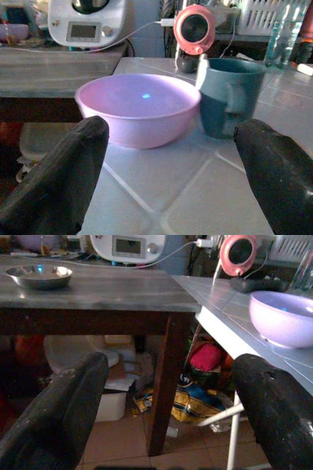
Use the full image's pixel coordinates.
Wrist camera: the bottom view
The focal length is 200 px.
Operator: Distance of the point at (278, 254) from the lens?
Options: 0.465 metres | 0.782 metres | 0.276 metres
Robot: 0.782 metres
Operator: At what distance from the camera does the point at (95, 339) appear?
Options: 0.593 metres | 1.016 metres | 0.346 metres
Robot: 1.016 metres
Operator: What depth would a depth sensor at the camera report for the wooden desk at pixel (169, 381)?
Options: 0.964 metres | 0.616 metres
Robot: 0.616 metres
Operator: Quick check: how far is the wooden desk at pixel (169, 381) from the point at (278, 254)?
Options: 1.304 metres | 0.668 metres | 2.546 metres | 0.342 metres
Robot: 0.668 metres
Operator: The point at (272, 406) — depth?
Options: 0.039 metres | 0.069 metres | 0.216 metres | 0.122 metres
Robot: 0.069 metres
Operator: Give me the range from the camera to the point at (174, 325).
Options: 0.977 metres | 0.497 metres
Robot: 0.497 metres
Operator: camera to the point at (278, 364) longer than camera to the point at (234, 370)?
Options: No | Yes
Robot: Yes
